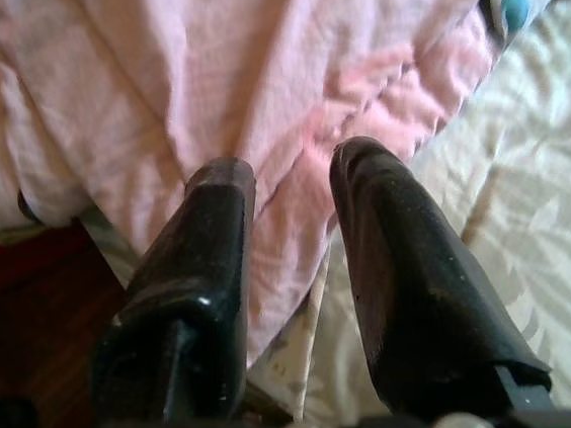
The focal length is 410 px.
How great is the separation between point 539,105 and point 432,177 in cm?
11.3

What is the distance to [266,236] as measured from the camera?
0.208m

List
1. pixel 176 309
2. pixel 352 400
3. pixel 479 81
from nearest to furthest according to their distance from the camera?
pixel 176 309
pixel 352 400
pixel 479 81

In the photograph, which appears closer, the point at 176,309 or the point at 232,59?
the point at 176,309

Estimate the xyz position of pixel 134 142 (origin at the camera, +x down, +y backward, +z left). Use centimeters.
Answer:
(-4.1, -22.7, 8.6)

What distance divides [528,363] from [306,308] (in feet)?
0.530

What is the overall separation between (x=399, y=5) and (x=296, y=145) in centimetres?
11.9

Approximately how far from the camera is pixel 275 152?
0.704ft

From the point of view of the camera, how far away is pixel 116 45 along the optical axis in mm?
227

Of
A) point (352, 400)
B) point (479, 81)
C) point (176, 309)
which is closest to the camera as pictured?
point (176, 309)

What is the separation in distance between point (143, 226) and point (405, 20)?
20.4cm

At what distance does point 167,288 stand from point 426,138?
204mm

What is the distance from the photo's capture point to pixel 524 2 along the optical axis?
0.277 m

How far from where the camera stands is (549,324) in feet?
0.703

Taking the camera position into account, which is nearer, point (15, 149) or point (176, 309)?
point (176, 309)

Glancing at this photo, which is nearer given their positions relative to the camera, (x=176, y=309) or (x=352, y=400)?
(x=176, y=309)

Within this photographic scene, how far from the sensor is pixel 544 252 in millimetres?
230

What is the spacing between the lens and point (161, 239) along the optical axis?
77 millimetres

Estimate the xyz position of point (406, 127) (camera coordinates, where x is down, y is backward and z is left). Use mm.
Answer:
(-50, -233, -70)

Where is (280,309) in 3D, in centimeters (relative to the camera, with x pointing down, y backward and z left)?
(5.0, -20.8, 0.3)

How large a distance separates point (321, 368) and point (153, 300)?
0.174 meters

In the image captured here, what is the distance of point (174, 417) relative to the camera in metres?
0.065

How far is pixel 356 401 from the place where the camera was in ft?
0.712
